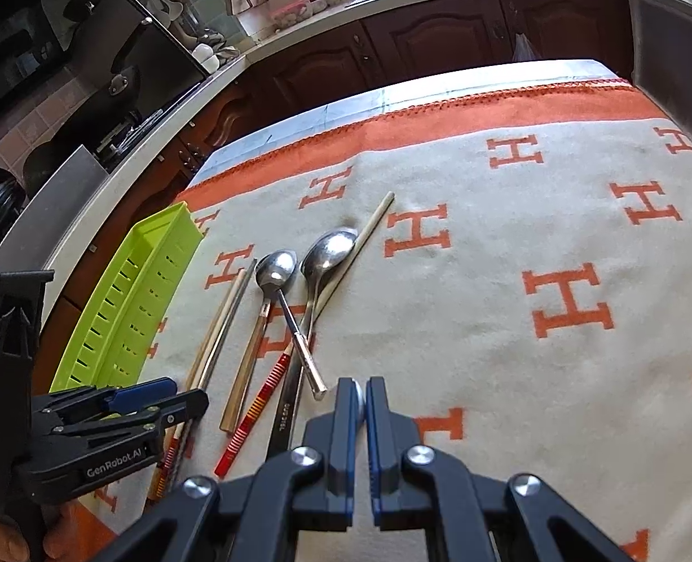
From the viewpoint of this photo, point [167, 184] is 23.8 inches away.
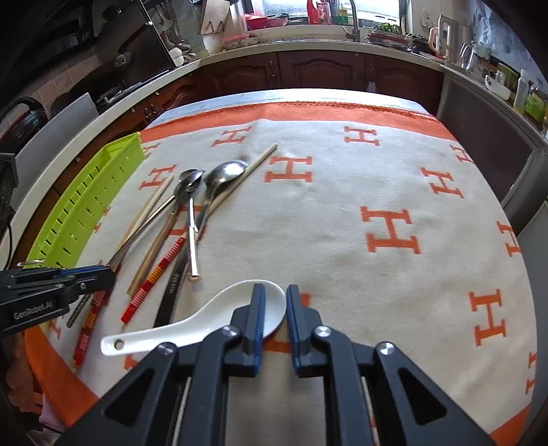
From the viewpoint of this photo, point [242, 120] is 11.5 inches away.
